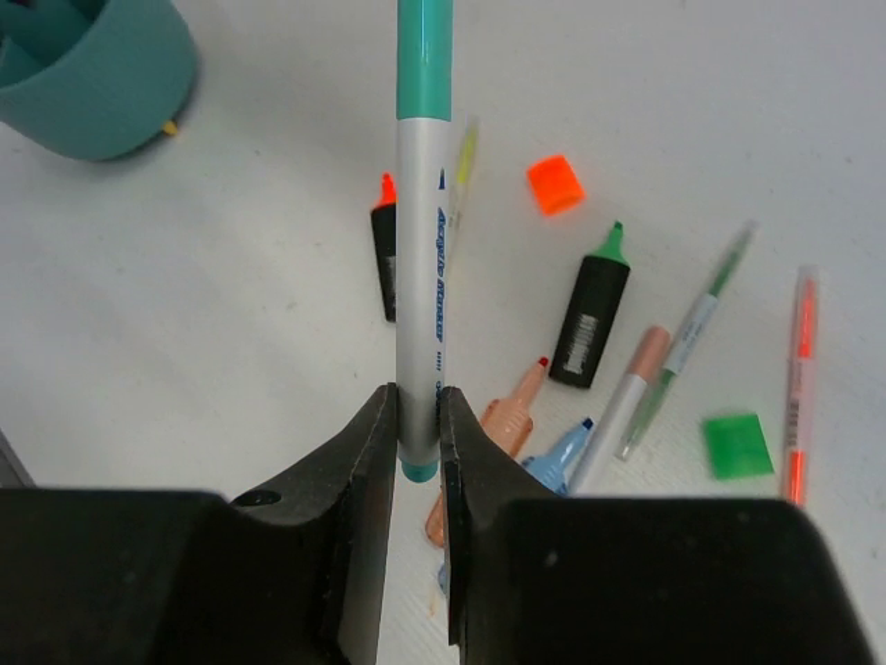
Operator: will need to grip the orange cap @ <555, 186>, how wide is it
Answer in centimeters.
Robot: 2.5
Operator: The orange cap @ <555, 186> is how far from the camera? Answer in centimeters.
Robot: 32.6
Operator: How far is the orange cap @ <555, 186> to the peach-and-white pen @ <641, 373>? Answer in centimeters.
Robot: 12.2
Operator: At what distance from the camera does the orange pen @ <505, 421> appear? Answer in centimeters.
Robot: 29.3
